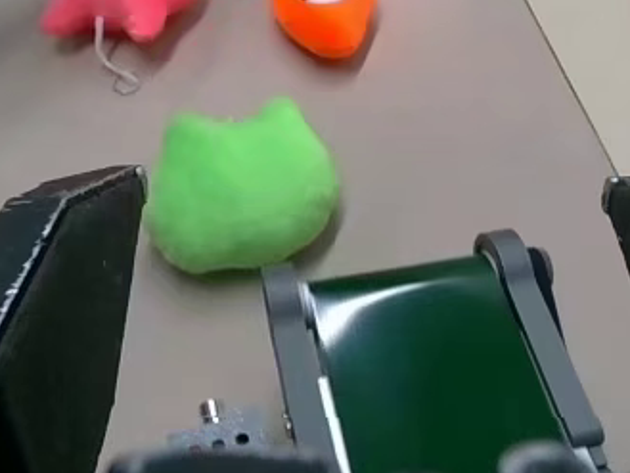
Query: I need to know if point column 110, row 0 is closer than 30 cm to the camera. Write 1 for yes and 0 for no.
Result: 0
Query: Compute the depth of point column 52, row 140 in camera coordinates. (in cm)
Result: 42.9 cm.
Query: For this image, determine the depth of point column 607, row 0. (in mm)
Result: 521 mm.
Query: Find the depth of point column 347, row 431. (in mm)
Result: 284 mm.
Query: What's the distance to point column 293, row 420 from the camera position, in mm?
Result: 283 mm.
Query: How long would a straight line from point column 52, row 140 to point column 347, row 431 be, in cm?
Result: 25.0 cm.
